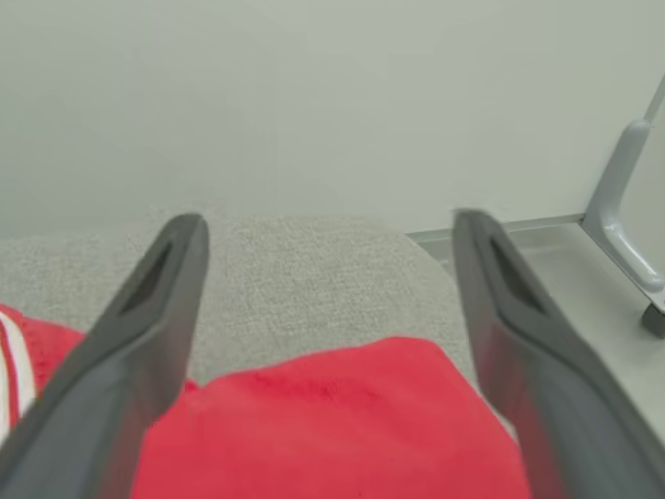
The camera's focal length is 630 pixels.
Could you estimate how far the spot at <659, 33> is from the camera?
74.4 centimeters
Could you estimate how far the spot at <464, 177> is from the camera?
81.0 centimeters
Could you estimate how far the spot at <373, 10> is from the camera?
59.2 centimeters
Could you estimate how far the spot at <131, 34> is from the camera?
52.3 centimeters
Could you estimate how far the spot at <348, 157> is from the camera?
71.3 centimeters
